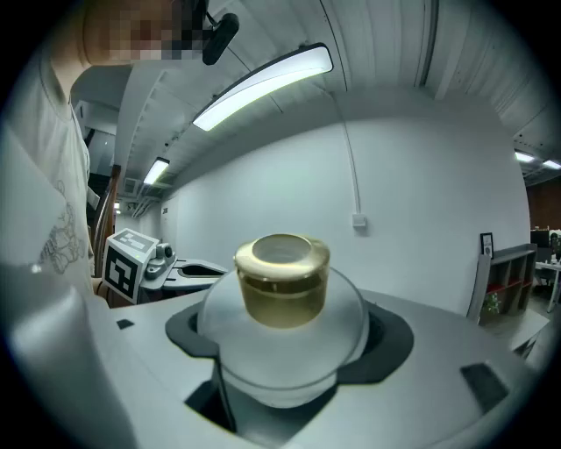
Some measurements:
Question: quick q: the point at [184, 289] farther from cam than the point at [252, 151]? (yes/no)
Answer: No.

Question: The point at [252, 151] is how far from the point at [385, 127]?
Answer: Approximately 1.262 m.

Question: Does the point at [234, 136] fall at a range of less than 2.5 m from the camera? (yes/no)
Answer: Yes.

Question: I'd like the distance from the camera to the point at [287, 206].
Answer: Approximately 1.092 m.

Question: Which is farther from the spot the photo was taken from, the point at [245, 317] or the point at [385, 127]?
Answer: The point at [385, 127].

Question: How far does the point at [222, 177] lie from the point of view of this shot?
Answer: Approximately 1.558 m.

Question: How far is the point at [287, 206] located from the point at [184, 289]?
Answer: Approximately 0.995 m.

